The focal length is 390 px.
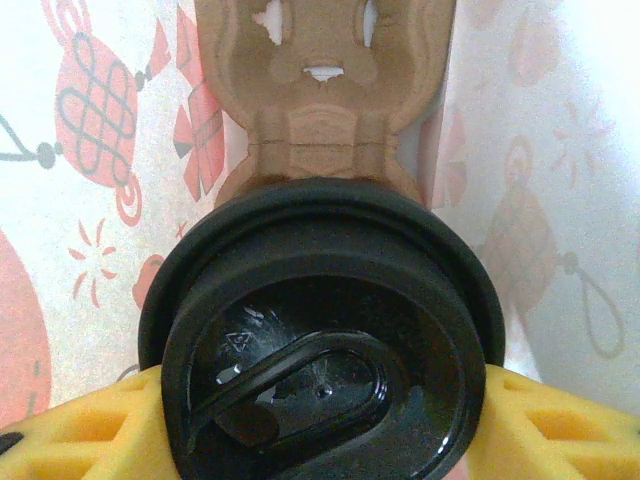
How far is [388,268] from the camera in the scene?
0.232 feet

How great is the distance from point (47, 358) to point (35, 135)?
47 mm

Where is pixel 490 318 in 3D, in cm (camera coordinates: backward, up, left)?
(-8.9, -1.7, -3.9)

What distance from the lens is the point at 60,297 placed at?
0.088 m

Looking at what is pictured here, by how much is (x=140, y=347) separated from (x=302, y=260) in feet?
0.156

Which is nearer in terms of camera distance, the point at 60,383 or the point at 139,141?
the point at 60,383

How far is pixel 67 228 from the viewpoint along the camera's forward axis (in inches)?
3.57

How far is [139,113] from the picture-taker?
122mm

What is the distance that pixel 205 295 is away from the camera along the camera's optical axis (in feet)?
0.234

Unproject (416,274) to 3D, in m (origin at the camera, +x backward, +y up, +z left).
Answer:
(-0.072, -0.006, -0.017)

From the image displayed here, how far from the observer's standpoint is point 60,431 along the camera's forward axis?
0.068 m

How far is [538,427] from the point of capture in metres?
0.067

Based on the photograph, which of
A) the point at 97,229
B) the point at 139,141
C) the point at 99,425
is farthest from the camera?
the point at 139,141

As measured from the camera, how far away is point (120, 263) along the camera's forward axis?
0.113 m

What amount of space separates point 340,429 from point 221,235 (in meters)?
0.049

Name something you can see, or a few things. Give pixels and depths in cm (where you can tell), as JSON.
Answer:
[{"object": "brown pulp cup tray", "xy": [325, 110]}, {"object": "takeout coffee", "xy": [321, 330], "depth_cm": 7.9}]

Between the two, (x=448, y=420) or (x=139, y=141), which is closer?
(x=448, y=420)

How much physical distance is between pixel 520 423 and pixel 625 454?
0.047ft
